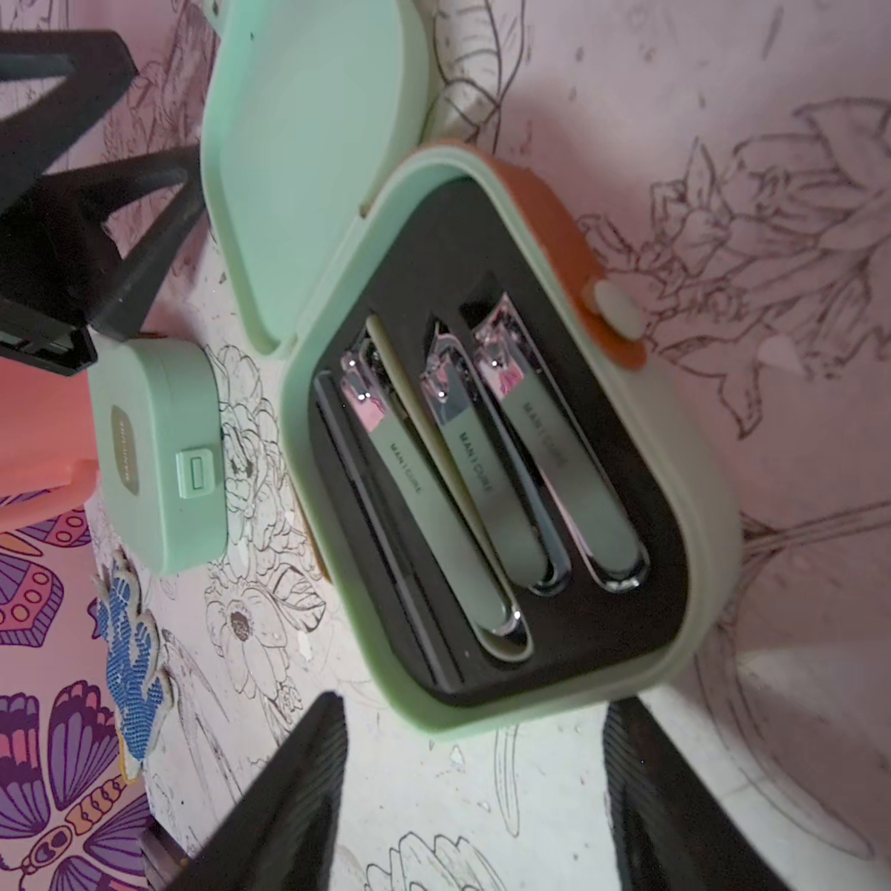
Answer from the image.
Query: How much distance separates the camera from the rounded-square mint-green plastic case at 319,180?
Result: Estimated at 0.151 m.
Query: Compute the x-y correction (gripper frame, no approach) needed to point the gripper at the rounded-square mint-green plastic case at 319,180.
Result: The gripper should go 0.048 m to the left and 0.085 m up.
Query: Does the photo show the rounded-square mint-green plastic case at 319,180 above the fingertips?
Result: Yes.
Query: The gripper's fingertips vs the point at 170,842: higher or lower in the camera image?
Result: In the camera image, the gripper's fingertips appear higher than the point at 170,842.
